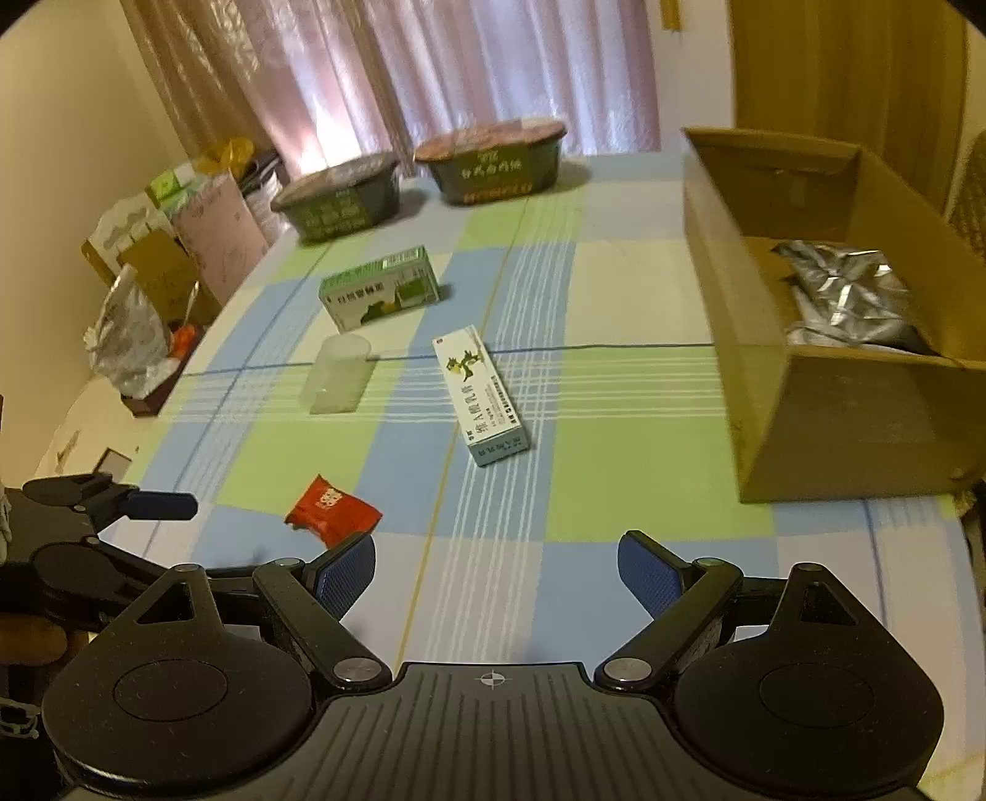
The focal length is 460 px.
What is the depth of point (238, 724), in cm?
4.1
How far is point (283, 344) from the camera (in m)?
0.49
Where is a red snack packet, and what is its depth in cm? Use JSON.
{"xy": [333, 509], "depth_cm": 30.9}
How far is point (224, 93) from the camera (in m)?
1.21
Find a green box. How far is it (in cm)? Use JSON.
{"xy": [381, 296], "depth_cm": 44.6}
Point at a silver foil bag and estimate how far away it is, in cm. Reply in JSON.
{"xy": [848, 293], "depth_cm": 28.3}
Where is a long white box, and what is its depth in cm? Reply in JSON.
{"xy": [481, 395], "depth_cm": 33.4}
